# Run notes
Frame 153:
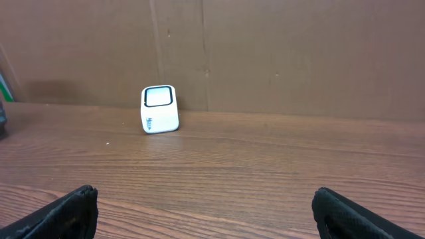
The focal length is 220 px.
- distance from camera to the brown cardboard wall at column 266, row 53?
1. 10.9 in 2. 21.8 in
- 2. 21.8 in
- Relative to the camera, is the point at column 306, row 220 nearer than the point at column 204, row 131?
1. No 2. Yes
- 2. Yes
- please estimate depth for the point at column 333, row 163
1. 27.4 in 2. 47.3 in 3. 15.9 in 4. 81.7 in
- 3. 15.9 in
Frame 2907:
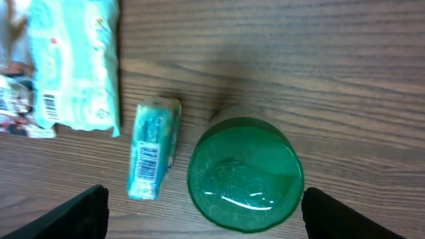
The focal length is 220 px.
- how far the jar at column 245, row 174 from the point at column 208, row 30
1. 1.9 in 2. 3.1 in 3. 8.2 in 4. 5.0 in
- 4. 5.0 in
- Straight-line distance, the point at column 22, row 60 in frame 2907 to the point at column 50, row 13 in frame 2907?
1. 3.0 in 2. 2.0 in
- 2. 2.0 in
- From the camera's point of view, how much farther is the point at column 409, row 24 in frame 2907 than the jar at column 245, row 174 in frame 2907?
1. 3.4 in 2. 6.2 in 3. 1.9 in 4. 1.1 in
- 3. 1.9 in
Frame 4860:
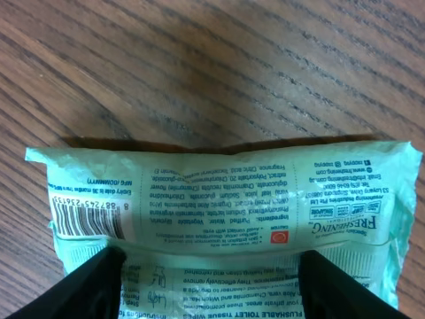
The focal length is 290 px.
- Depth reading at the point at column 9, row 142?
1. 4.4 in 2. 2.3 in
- 1. 4.4 in
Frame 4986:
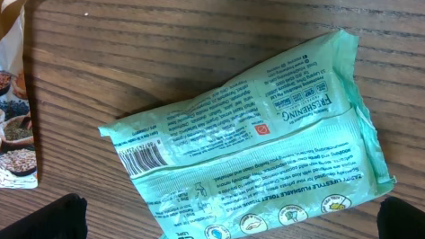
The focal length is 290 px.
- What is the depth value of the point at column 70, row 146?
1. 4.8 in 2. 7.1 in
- 2. 7.1 in
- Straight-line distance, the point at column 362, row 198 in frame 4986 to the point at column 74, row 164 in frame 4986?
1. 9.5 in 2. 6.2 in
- 2. 6.2 in
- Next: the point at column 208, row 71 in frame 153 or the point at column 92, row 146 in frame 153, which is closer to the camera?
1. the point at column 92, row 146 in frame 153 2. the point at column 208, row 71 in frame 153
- 1. the point at column 92, row 146 in frame 153
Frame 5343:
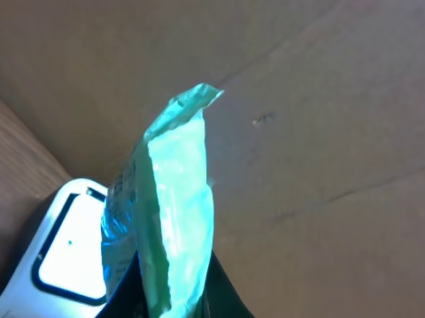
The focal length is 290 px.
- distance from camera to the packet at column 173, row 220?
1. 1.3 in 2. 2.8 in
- 2. 2.8 in
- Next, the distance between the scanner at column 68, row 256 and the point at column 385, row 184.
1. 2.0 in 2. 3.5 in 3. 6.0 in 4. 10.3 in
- 4. 10.3 in
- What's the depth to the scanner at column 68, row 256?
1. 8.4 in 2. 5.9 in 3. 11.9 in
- 1. 8.4 in
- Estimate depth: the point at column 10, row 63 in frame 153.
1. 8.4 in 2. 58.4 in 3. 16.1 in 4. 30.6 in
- 4. 30.6 in
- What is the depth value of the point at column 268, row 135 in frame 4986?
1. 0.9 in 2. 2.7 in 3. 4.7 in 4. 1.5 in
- 3. 4.7 in
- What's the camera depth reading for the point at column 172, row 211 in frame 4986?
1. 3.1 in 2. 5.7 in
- 2. 5.7 in
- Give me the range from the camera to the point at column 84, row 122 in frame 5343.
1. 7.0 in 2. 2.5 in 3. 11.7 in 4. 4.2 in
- 3. 11.7 in
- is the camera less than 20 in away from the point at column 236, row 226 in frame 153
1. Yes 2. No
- 1. Yes
